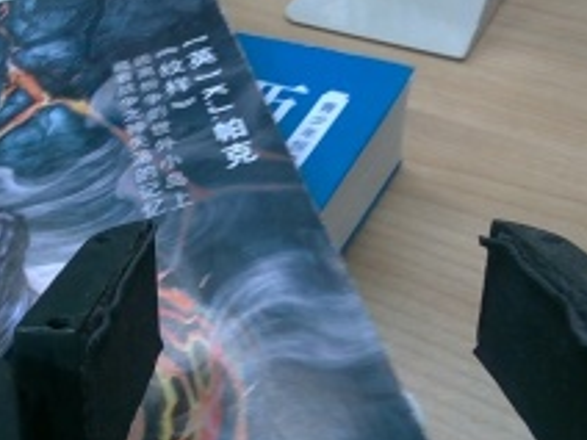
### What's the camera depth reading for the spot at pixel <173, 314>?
0.118 m

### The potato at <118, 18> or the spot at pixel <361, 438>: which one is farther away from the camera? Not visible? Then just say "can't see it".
can't see it

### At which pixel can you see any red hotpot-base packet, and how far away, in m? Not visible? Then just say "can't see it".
can't see it

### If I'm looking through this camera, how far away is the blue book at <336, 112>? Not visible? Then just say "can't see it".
0.164 m

